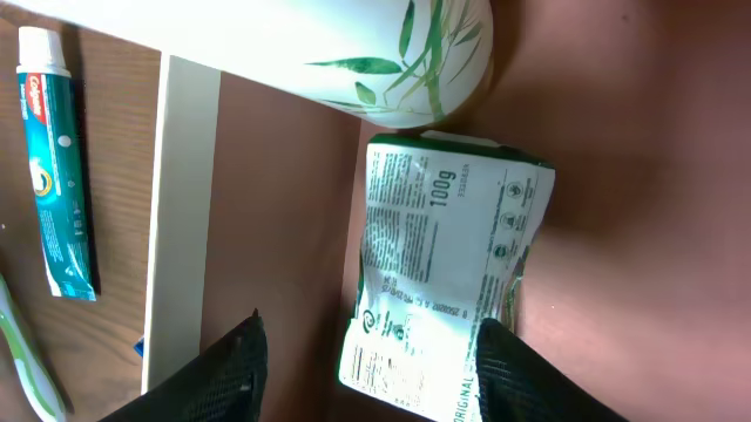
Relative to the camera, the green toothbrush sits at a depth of 9 in.
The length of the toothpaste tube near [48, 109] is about 6 in.
